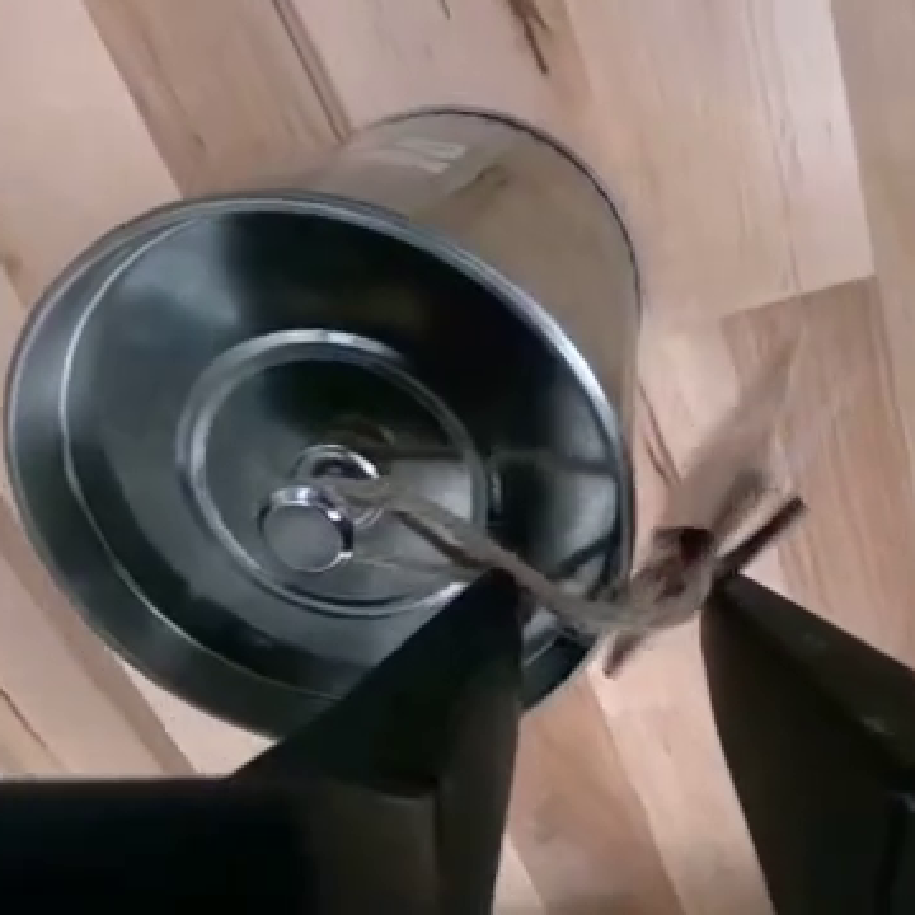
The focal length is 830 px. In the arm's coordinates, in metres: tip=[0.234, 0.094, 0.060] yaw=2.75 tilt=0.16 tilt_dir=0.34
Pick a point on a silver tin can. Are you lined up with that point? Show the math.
Silver tin can: pixel (364, 318)
Going straight down, the gripper lands at: (637, 401)
Offset right in the image ~ -0.034 m
Offset up in the image ~ 0.035 m
Image right, in the arm's axes = (cos(yaw), sin(yaw)) = (cos(2.75), sin(2.75)) = (-0.924, 0.382)
Image up, in the arm's axes = (-sin(yaw), cos(yaw)) = (-0.382, -0.924)
Move = offset right * image right + offset up * image up = -0.034 * (-0.924, 0.382) + 0.035 * (-0.382, -0.924) = (0.018, -0.045) m
Goal = tip + move = (0.234, 0.094) + (0.018, -0.045) = (0.252, 0.049) m
Distance to move = sqrt(0.018**2 + (-0.045)**2) = 0.048 m
Lined up (within 0.02 m)? 0.048 >= 0.02, so no
